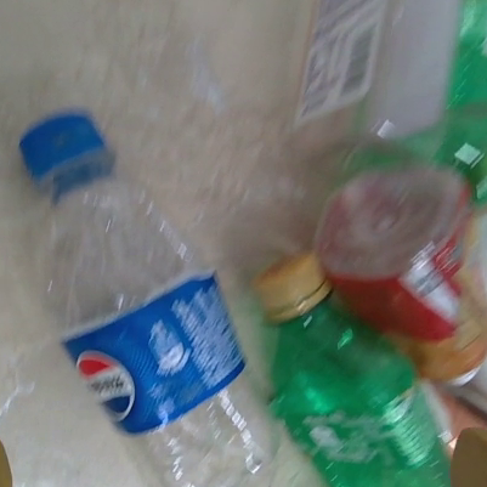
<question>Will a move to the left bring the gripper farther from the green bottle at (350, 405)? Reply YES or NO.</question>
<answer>YES</answer>
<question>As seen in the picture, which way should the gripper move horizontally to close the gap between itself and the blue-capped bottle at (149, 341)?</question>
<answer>left</answer>
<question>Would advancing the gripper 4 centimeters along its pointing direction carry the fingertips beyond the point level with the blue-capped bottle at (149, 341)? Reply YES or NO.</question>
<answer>NO</answer>
